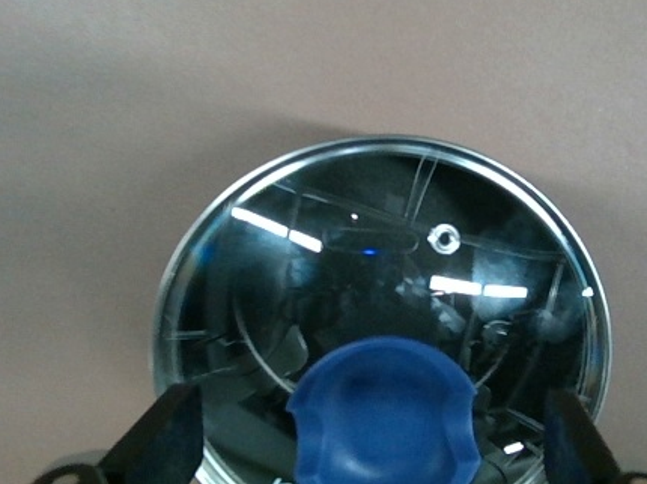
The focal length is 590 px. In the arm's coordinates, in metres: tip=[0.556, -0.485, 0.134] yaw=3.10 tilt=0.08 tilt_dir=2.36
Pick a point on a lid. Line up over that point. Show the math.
Lid: at (351, 241)
Going straight down, the gripper lands at: (374, 400)
Error right in the picture ≈ -0.007 m
Error up in the picture ≈ 0.035 m
Picture right, in the arm's axes = (cos(yaw), sin(yaw)) = (cos(3.10), sin(3.10)) = (-0.999, 0.042)
Picture up, in the arm's axes = (-sin(yaw), cos(yaw)) = (-0.042, -0.999)
Move = error right * picture right + error up * picture up = -0.007 * (-0.999, 0.042) + 0.035 * (-0.042, -0.999) = (0.006, -0.035) m
Goal = tip + move = (0.556, -0.485) + (0.006, -0.035) = (0.562, -0.520) m
Length of the move = sqrt(0.006^2 + (-0.035)^2) = 0.036 m
Lined up before the move (within 0.02 m)? 0.036 >= 0.02, so no
